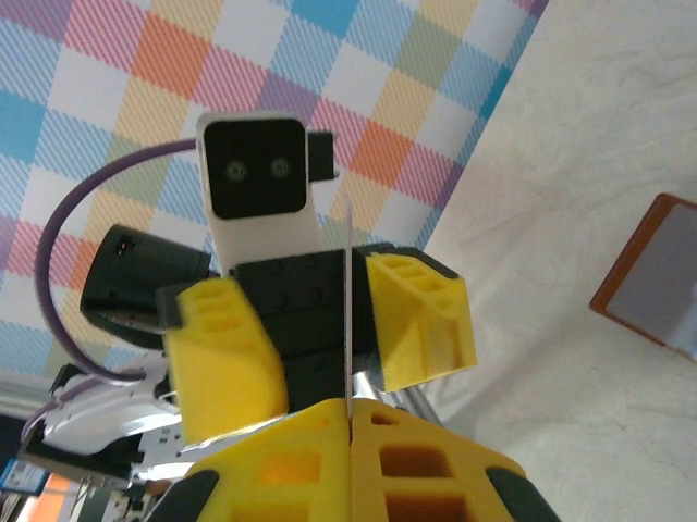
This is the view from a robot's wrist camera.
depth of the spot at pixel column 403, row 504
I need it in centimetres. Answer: The camera is 5.8cm from the spot at pixel column 403, row 504.
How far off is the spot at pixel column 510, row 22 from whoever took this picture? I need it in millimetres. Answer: It's about 708mm away.
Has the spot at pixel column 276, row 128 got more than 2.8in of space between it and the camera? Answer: yes
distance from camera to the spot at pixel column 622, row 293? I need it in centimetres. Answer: Depth: 33.6cm.
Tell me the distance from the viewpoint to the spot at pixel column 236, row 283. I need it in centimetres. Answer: I'd say 17.7cm.
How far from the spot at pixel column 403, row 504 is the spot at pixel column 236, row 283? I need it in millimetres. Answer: roughly 132mm
